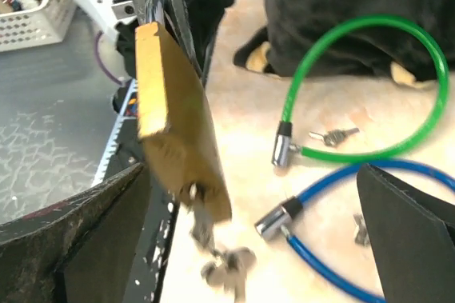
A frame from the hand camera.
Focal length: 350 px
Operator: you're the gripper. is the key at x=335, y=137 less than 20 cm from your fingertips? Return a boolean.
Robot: False
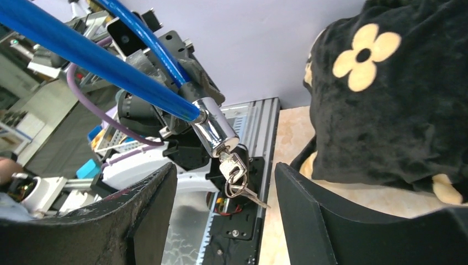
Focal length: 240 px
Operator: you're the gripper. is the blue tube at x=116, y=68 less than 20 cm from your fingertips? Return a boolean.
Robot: True
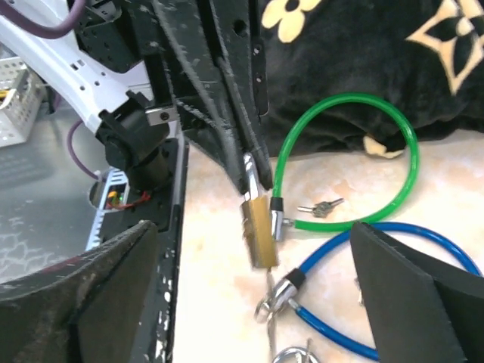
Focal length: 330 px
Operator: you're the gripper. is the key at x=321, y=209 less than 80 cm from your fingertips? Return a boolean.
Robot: True
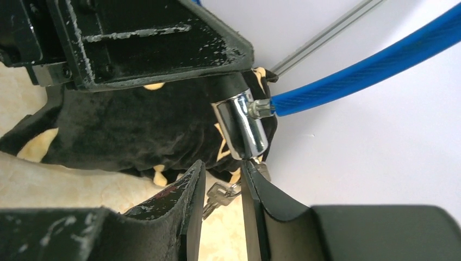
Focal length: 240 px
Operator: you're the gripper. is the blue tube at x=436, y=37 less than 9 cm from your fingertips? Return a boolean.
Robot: False
